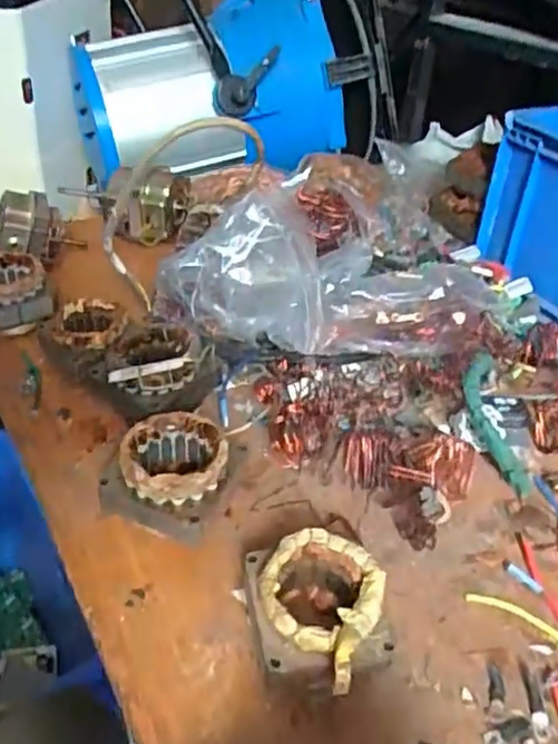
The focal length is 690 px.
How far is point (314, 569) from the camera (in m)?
0.359
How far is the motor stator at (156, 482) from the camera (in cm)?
47.7
